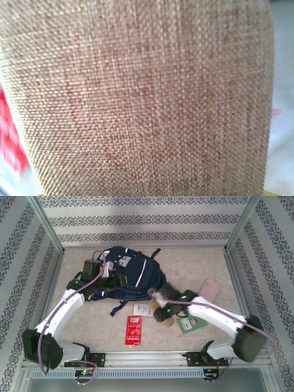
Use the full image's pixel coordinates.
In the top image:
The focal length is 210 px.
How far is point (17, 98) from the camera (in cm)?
5.2
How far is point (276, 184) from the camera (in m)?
0.19
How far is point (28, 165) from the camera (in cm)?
22.9
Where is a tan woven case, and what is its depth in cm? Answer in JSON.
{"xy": [140, 108], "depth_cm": 5.2}
